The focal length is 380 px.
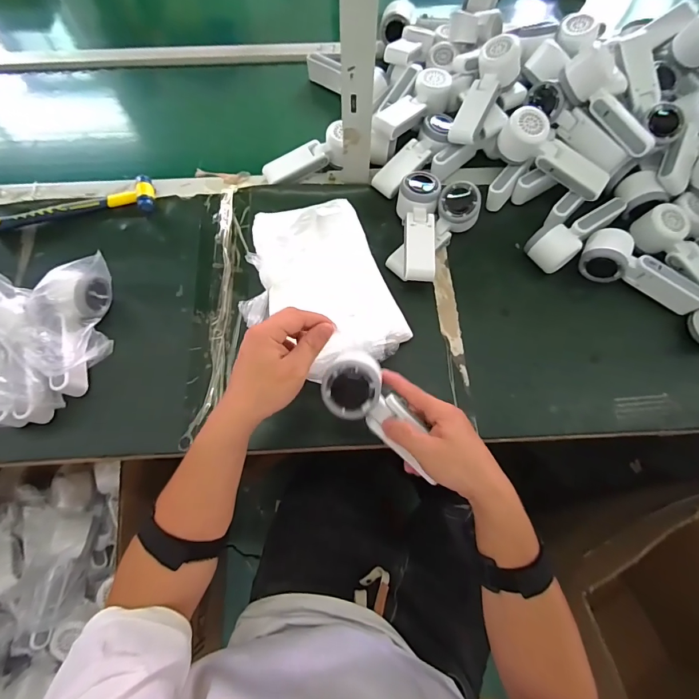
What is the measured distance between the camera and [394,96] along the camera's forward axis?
0.616 m

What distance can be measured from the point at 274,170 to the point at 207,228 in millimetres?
141

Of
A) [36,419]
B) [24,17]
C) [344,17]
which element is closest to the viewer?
[344,17]

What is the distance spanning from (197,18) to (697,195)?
1.800m

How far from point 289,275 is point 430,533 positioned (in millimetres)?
429

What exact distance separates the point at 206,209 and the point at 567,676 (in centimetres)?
71.2

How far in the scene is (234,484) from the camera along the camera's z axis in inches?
14.93

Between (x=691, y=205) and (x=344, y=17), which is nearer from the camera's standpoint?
(x=344, y=17)

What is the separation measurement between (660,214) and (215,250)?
646 mm

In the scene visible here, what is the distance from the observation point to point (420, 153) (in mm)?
599

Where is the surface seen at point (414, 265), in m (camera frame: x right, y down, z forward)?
(0.088, -0.113, 0.517)

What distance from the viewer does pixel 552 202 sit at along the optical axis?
0.578 meters

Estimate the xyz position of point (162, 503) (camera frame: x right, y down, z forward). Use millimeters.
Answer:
(-171, 140, 350)

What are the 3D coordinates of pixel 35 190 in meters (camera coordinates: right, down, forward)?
(-0.512, -0.259, 0.624)

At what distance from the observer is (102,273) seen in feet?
1.650

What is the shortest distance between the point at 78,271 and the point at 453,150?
55.8cm

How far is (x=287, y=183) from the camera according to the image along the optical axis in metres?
0.611

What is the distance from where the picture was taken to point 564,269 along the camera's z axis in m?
0.561

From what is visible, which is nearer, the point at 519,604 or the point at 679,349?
the point at 519,604

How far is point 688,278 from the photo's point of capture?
526mm

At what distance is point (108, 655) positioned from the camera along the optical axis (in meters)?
0.286

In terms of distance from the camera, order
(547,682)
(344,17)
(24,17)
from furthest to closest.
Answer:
(24,17), (344,17), (547,682)

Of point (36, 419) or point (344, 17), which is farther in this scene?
point (36, 419)
